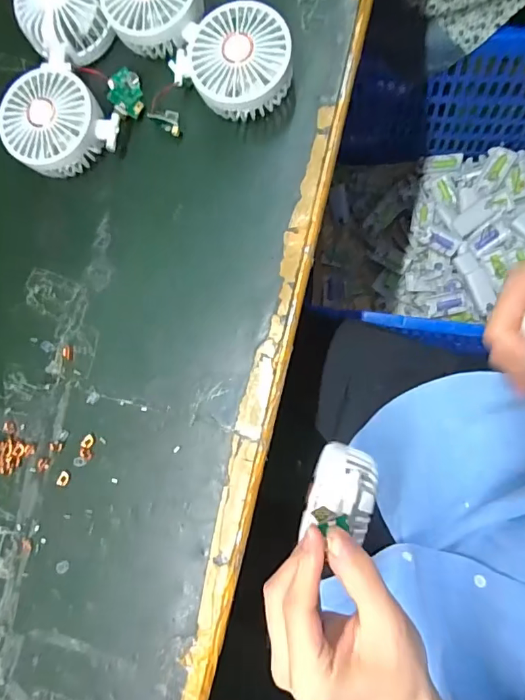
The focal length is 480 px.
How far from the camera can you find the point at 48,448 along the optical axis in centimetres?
44.7

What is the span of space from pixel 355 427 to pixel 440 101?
0.643 meters

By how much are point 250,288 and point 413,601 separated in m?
0.329

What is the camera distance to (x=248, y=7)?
1.323 ft

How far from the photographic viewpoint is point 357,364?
52.2 centimetres

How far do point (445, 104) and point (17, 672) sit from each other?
0.996 m

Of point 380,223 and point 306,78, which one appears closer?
point 306,78

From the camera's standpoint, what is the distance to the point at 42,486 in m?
0.444

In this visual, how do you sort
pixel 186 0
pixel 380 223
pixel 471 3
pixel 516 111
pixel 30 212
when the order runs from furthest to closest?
1. pixel 380 223
2. pixel 516 111
3. pixel 471 3
4. pixel 30 212
5. pixel 186 0

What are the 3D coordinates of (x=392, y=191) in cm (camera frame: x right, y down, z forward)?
(28.3, -34.2, 102.9)

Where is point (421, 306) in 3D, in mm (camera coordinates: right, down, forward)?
(334, -91, 994)

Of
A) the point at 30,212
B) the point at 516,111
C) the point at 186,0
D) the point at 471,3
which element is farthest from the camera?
the point at 516,111

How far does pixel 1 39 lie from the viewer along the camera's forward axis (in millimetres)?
500

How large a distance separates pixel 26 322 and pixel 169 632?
1.019 feet

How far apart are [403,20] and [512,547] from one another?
79.9 centimetres

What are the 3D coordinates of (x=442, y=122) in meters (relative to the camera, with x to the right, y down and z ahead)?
(0.340, -0.427, 0.896)

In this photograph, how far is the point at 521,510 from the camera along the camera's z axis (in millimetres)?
391

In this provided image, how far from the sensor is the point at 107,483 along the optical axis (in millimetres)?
433

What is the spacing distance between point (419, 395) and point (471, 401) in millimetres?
50

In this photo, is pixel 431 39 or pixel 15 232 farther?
pixel 431 39

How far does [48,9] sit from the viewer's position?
0.431m

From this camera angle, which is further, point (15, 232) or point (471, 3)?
point (471, 3)

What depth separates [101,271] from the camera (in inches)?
17.92
